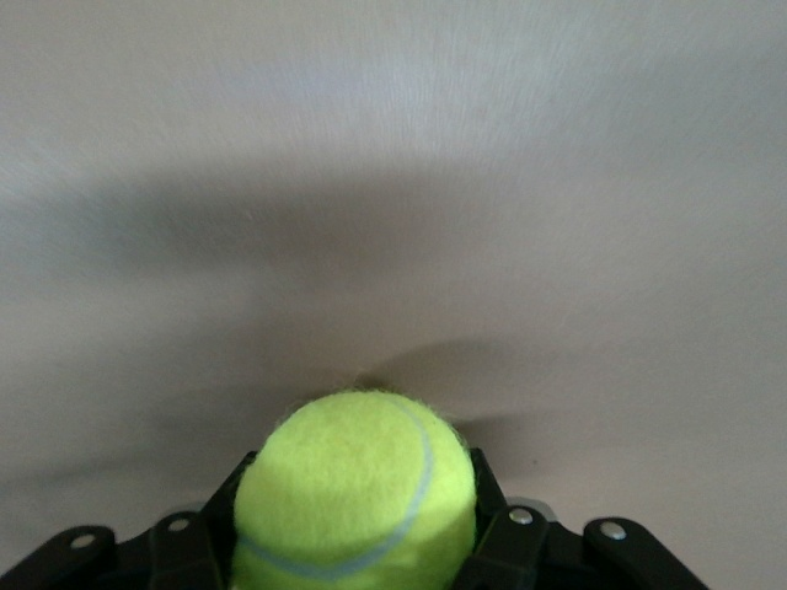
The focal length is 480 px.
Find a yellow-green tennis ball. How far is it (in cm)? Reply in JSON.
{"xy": [357, 497], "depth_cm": 11.3}
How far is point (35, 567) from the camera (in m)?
0.10
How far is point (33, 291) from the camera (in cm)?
14.1
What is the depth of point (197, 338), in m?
0.15
